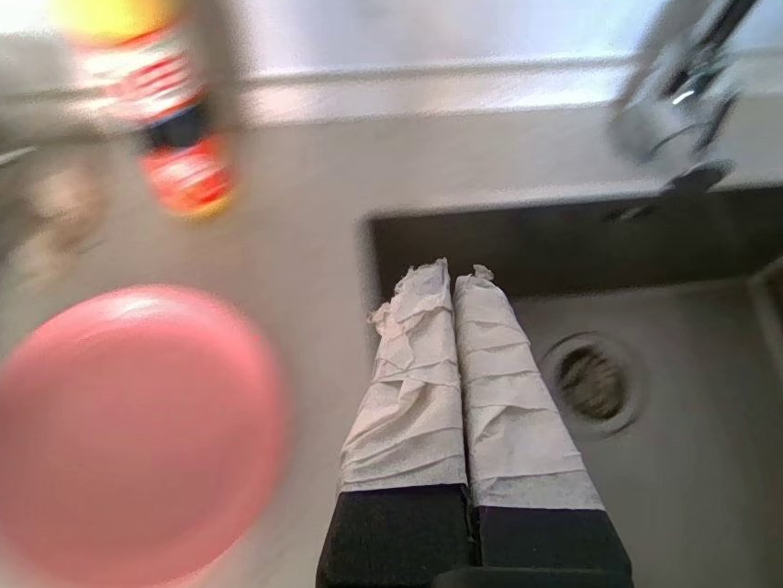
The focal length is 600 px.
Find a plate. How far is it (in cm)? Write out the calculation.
Pixel: (120, 435)
Opposite edges: (48, 319), (211, 564)
Span in the image = sqrt((211 - 48)**2 + (564 - 319)**2) = 294 px
Physical span ~ 20.1 cm
Distance from the camera = focal length * physical span / span in the image = 600 * 20.1 / 294 = 41.0 cm
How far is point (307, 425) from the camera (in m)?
0.42
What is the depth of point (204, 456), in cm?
40.8
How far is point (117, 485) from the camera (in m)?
0.40
